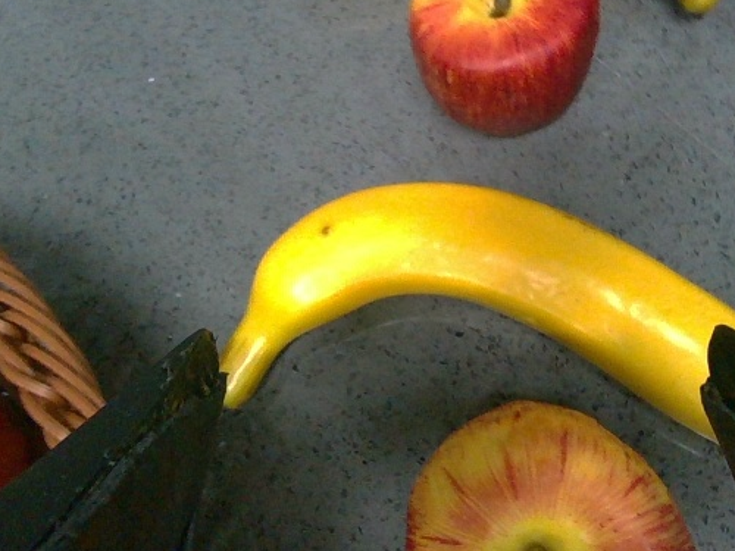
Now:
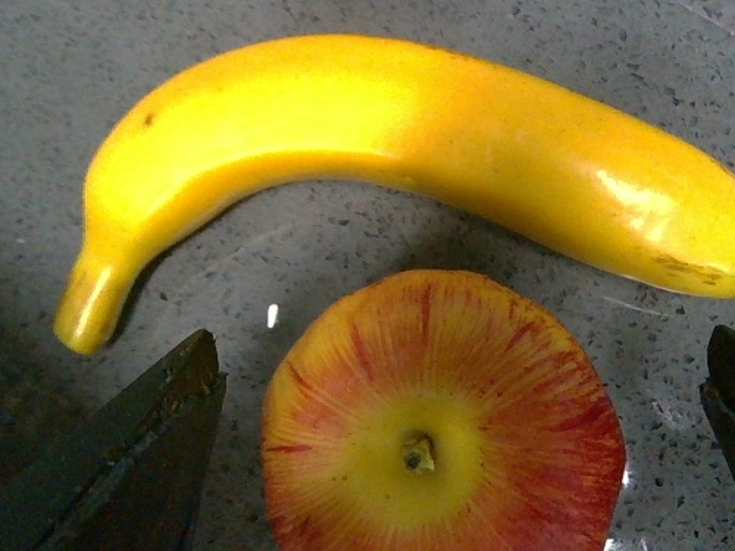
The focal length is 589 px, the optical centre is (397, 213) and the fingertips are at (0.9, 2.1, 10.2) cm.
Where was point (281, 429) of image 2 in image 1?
[438, 524]
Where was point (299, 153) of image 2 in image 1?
[443, 279]
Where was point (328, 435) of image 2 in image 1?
[476, 536]
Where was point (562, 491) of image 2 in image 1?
out of view
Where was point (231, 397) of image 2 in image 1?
[343, 468]
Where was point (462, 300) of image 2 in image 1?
[591, 448]
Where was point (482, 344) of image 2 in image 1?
[605, 488]
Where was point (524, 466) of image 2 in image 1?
out of view
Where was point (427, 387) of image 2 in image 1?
[557, 513]
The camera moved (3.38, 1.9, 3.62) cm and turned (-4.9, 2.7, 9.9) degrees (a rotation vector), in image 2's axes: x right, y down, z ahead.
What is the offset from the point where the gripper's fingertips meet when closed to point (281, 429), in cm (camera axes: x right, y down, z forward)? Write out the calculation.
In image 1: (438, 524)
Lens distortion: small
Without the rotation = (438, 524) rotated by (4.9, -2.7, -9.9) degrees = (456, 453)
Disparity in x = 456 − 281 = 175 px
Pixels from centre = 456 − 397 = 59 px
Depth = (focal length × move right − pixels from centre × move ahead) ÷ disparity = (589 × 3.38 − 59 × 3.62) ÷ 175 = (1990.82 − 213.58) ÷ 175 = 1777.24 ÷ 175 = 10.2 cm
Right of the camera = (x − centre x) × depth ÷ focal length = (281 − 397) × 10.2 ÷ 589 = -2.0 cm
Down from the camera = (y − centre y) × depth ÷ focal length = (429 − 213) × 10.2 ÷ 589 = 3.7 cm
Offset = (right, down, depth) − fingertips = (-2.0, 3.7, 10.2) − (0.9, 2.1, 10.2) = (-2.9, 1.6, 0.0) cm
Is that point where the fingertips would close? maybe
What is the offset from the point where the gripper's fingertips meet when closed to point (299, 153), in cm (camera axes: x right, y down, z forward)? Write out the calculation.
In image 1: (443, 279)
Lens distortion: small
Without the rotation = (443, 279) rotated by (4.9, -2.7, -9.9) degrees = (421, 222)
Disparity in x = 421 − 299 = 122 px
Pixels from centre = 421 − 397 = 24 px
Depth = (focal length × move right − pixels from centre × move ahead) ÷ disparity = (589 × 3.38 − 24 × 3.62) ÷ 122 = (1990.82 − 86.88) ÷ 122 = 1903.94 ÷ 122 = 15.6 cm
Right of the camera = (x − centre x) × depth ÷ focal length = (299 − 397) × 15.6 ÷ 589 = -2.6 cm
Down from the camera = (y − centre y) × depth ÷ focal length = (153 − 213) × 15.6 ÷ 589 = -1.6 cm
Offset = (right, down, depth) − fingertips = (-2.6, -1.6, 15.6) − (0.9, 2.1, 10.2) = (-3.5, -3.7, 5.4) cm
Is that point where the fingertips would close? no
